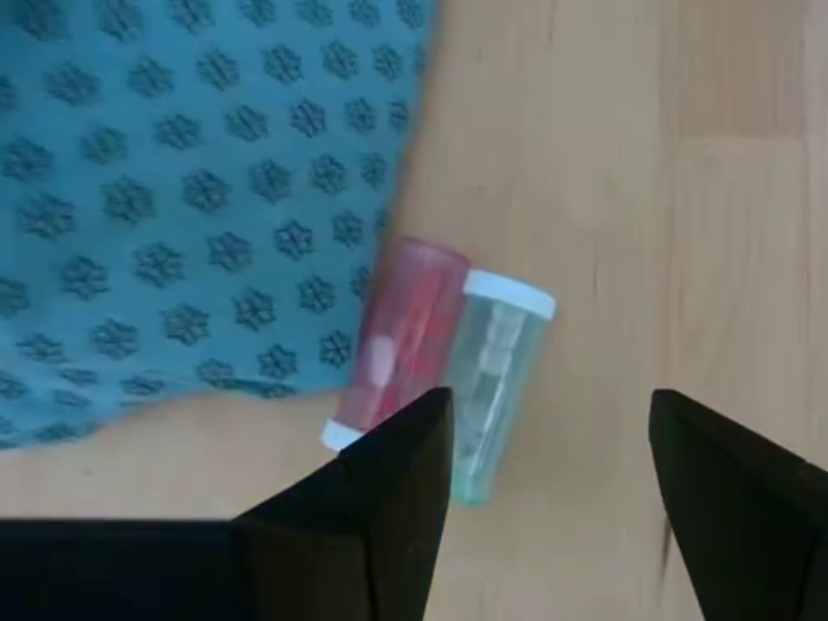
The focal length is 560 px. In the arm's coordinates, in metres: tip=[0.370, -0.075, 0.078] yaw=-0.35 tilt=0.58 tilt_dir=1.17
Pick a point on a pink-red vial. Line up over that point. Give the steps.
Pink-red vial: at (401, 338)
Going straight down, the gripper lands at: (523, 425)
Offset right in the picture ≈ -0.036 m
Offset up in the picture ≈ 0.023 m
Picture right, in the arm's axes = (cos(yaw), sin(yaw)) = (cos(-0.35), sin(-0.35)) = (0.939, -0.343)
Picture up, in the arm's axes = (-sin(yaw), cos(yaw)) = (0.343, 0.939)
Move = offset right * picture right + offset up * picture up = -0.036 * (0.939, -0.343) + 0.023 * (0.343, 0.939) = (-0.026, 0.034) m
Target = tip + move = (0.370, -0.075) + (-0.026, 0.034) = (0.344, -0.041) m
Length of the move = sqrt((-0.026)^2 + 0.034^2) = 0.043 m
Lined up before moving (within 0.02 m)? 0.043 >= 0.02, so no
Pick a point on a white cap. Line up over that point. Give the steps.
White cap: at (511, 294)
Going straight down, the gripper lands at: (523, 425)
Offset right in the picture ≈ -0.004 m
Offset up in the picture ≈ 0.038 m
Picture right, in the arm's axes = (cos(yaw), sin(yaw)) = (cos(-0.35), sin(-0.35)) = (0.939, -0.343)
Picture up, in the arm's axes = (-sin(yaw), cos(yaw)) = (0.343, 0.939)
Move = offset right * picture right + offset up * picture up = -0.004 * (0.939, -0.343) + 0.038 * (0.343, 0.939) = (0.009, 0.037) m
Target = tip + move = (0.370, -0.075) + (0.009, 0.037) = (0.379, -0.038) m
Length of the move = sqrt(0.009^2 + 0.037^2) = 0.038 m
Lined up before moving (within 0.02 m)? 0.038 >= 0.02, so no
